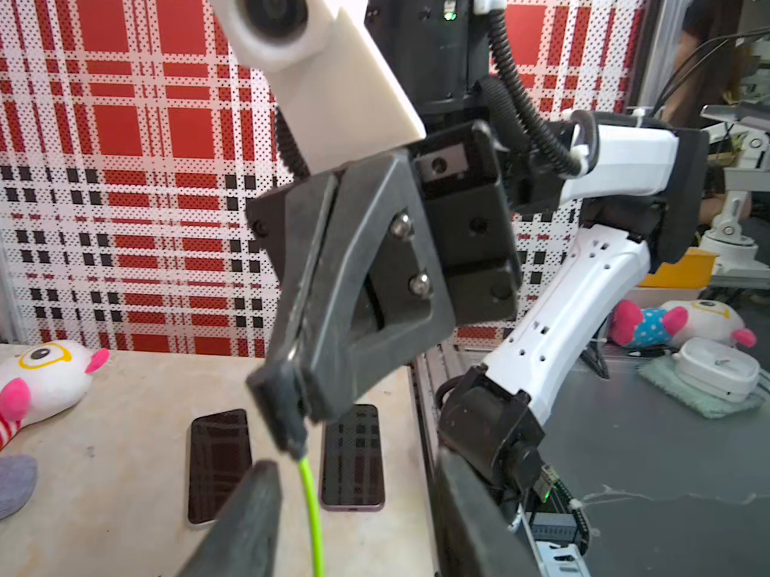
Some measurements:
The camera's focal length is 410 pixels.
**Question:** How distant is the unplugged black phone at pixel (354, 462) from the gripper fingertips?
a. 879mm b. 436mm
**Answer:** b

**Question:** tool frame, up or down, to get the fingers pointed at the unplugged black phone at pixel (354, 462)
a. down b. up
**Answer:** a

